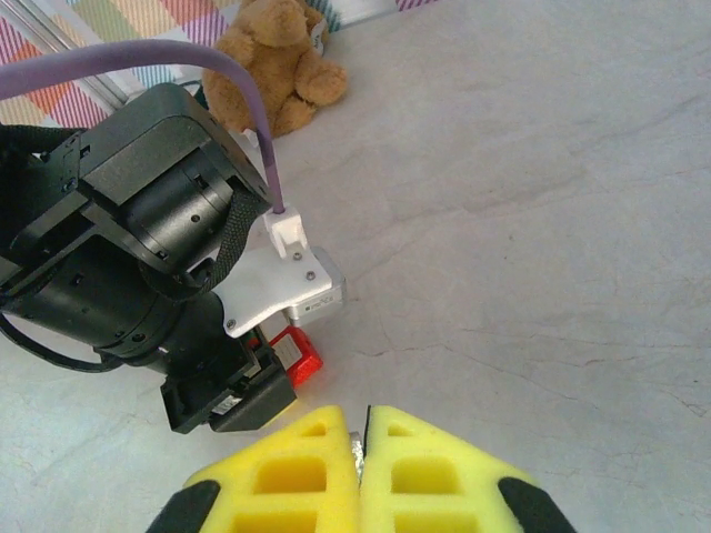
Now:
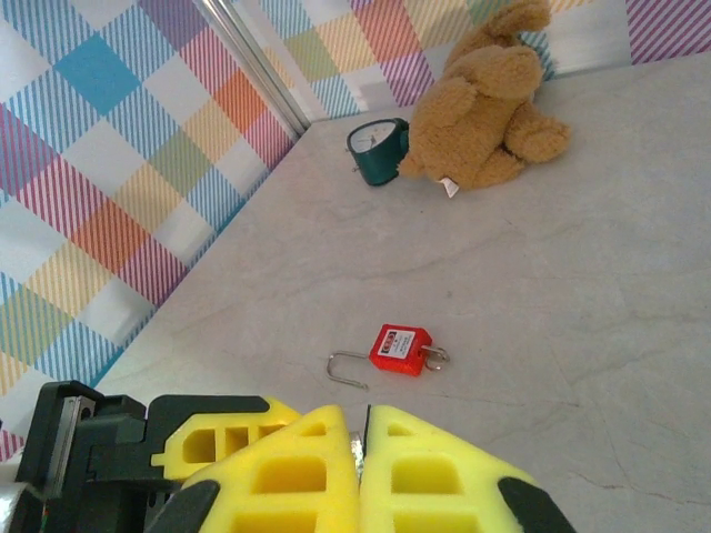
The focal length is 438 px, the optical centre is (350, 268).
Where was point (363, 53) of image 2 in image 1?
[162, 16]
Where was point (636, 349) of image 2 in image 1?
[397, 244]
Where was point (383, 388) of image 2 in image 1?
hidden
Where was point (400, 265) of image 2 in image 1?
hidden
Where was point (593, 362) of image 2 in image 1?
[368, 262]
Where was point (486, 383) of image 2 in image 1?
hidden
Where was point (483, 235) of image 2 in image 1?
[286, 177]
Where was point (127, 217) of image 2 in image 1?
out of view
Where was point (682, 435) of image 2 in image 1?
[426, 300]
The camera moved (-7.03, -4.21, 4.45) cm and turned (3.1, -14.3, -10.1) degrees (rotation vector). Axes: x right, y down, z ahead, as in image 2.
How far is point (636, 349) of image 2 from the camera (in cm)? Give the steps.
In image 1: (397, 244)
Lens distortion: small
Corrected for the turn = (397, 244) rotated by (-3.1, 14.3, 10.1) degrees = (514, 286)
Shift in x = 514 - 636 = -122 px
Pixels from centre = 514 - 350 = 164 px
Depth = (focal length × move right - pixels from centre × move ahead) / shift = (438 × (-7.03) - 164 × 4.45) / (-122) = (-3079.14 - 729.8) / (-122) = -3808.94 / (-122) = 31.2 cm
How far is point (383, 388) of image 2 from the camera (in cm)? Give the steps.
In image 1: hidden, so can't triangulate
Depth by eye ≈ 39.1 cm
